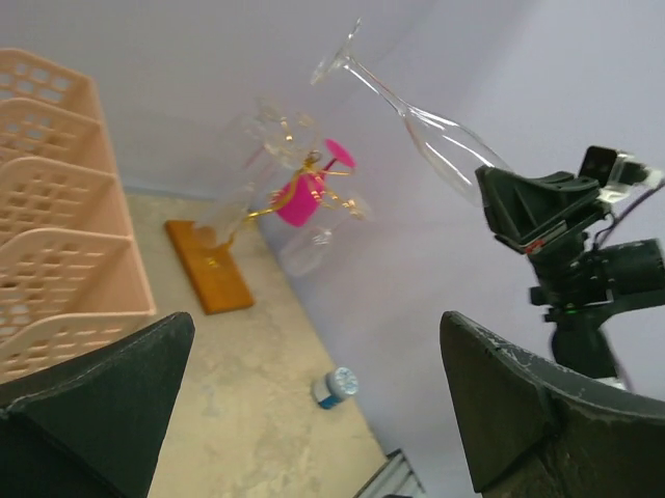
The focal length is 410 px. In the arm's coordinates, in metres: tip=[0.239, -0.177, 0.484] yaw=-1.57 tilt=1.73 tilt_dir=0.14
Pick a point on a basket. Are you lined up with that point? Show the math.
Basket: pixel (75, 289)
Spot straight below the gripper: below the image
Offset right in the image ≈ -0.081 m
Offset up in the image ≈ 0.196 m
Image right, in the arm's axes = (cos(yaw), sin(yaw)) = (cos(-1.57), sin(-1.57)) = (0.001, -1.000)
Image up, in the arm's axes = (-sin(yaw), cos(yaw)) = (1.000, 0.001)
Move = offset right × image right + offset up × image up = -0.081 × (0.001, -1.000) + 0.196 × (1.000, 0.001) = (0.196, 0.081) m
Target = tip + move = (0.239, -0.177) + (0.196, 0.081) = (0.435, -0.096) m
Length of the move = √(0.196² + 0.081²) = 0.212 m
Lined up (within 0.02 m)? 0.212 ≥ 0.02, so no
